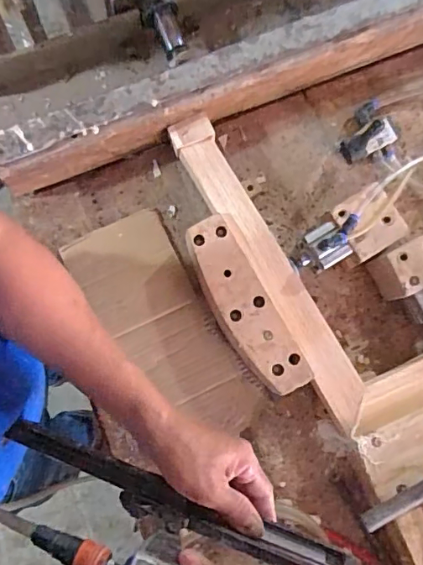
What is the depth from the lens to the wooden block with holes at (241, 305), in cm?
65.7
